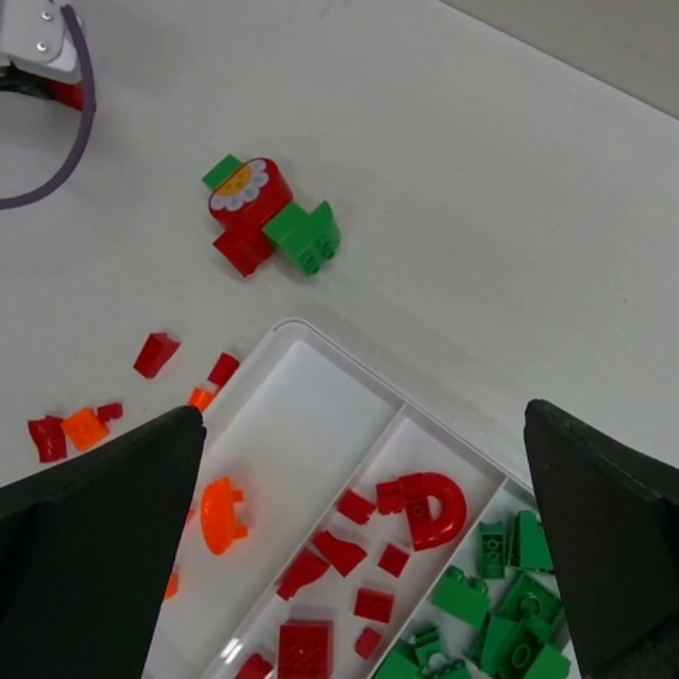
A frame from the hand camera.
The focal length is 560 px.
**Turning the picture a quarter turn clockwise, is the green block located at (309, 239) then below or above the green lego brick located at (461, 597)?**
above

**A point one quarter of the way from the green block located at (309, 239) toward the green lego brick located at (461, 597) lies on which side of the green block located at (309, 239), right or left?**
right

